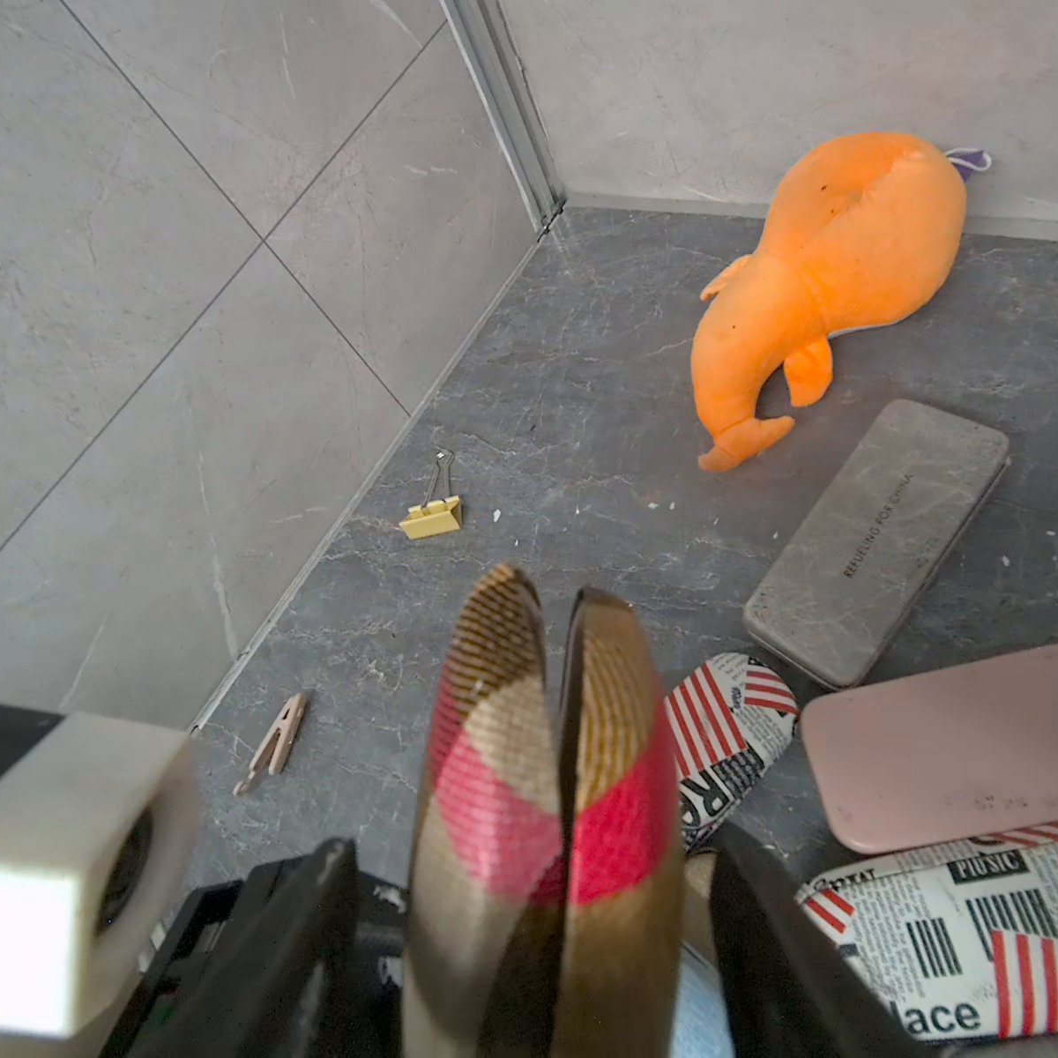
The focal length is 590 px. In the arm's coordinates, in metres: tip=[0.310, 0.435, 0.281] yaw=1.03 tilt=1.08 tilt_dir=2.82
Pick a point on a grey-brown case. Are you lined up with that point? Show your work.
Grey-brown case: at (828, 607)
Spot straight below the gripper: (745, 921)
Gap right in the image: about 0.072 m
Gap up in the image: about 0.135 m
Image right, in the arm's axes = (cos(yaw), sin(yaw)) = (cos(1.03), sin(1.03)) = (0.515, 0.857)
Image up, in the arm's axes = (-sin(yaw), cos(yaw)) = (-0.857, 0.515)
Move = gap right * image right + gap up * image up = 0.072 * (0.515, 0.857) + 0.135 * (-0.857, 0.515) = (-0.079, 0.131) m
Goal = tip + move = (0.310, 0.435) + (-0.079, 0.131) = (0.231, 0.566) m
Distance to move = sqrt((-0.079)^2 + 0.131^2) = 0.153 m
Lined up (within 0.02 m)? 0.153 >= 0.02, so no
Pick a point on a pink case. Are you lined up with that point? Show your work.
Pink case: at (1016, 740)
Spot straight below the gripper: (745, 921)
Gap right in the image: about 0.133 m
Gap up in the image: about 0.064 m
Image right, in the arm's axes = (cos(yaw), sin(yaw)) = (cos(1.03), sin(1.03)) = (0.515, 0.857)
Image up, in the arm's axes = (-sin(yaw), cos(yaw)) = (-0.857, 0.515)
Move = gap right * image right + gap up * image up = 0.133 * (0.515, 0.857) + 0.064 * (-0.857, 0.515) = (0.014, 0.147) m
Goal = tip + move = (0.310, 0.435) + (0.014, 0.147) = (0.324, 0.582) m
Distance to move = sqrt(0.014^2 + 0.147^2) = 0.148 m
Lined up (within 0.02 m)? 0.148 >= 0.02, so no
